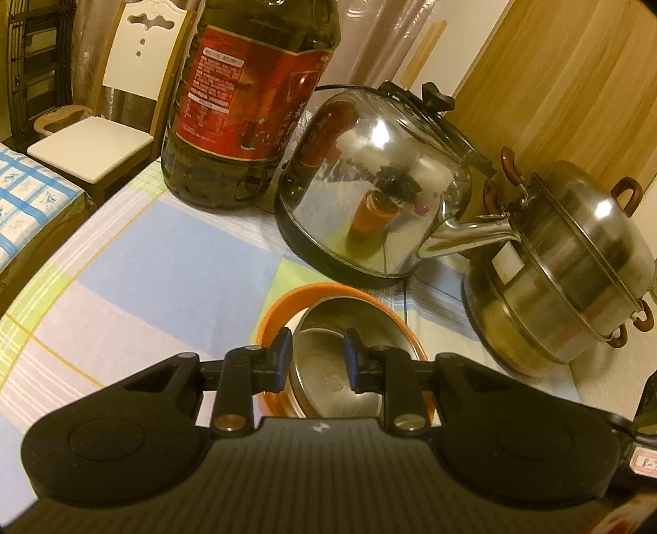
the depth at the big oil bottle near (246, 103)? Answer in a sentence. The camera is 266 mm from the big oil bottle near (246, 103).
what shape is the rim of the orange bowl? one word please round
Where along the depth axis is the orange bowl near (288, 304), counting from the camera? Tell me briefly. Close to 215 mm.
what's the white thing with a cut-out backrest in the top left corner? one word chair
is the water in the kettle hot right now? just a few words can't tell from a photo
